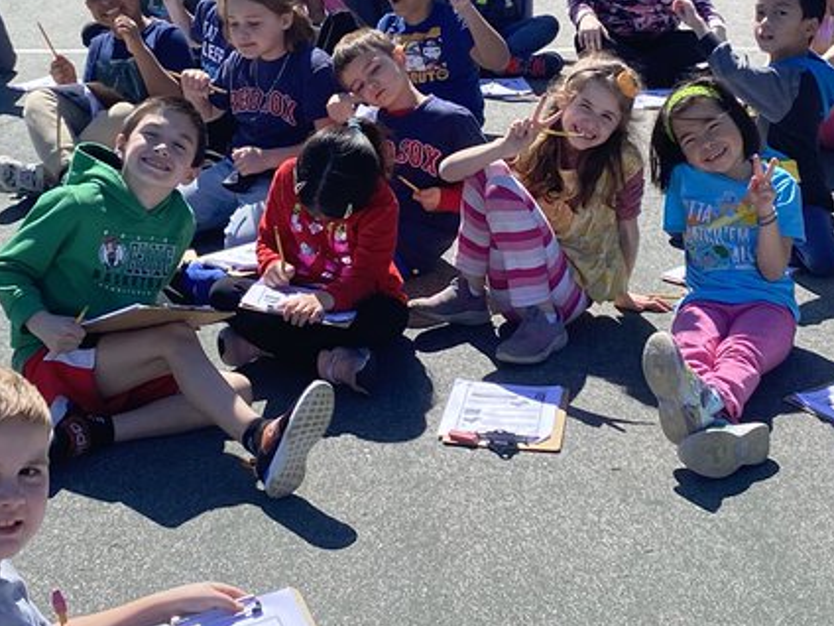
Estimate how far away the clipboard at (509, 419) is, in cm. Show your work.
Edge pixels: (441, 412), (565, 422)
Real size: about 37.7 cm
Size in the image = sqrt((565 - 441)^2 + (422 - 412)^2) = 124 px
Focal length: about 1820 px
Distance = focal length * real size / size in the image = 1820 * 37.7 / 124 = 553.3 cm
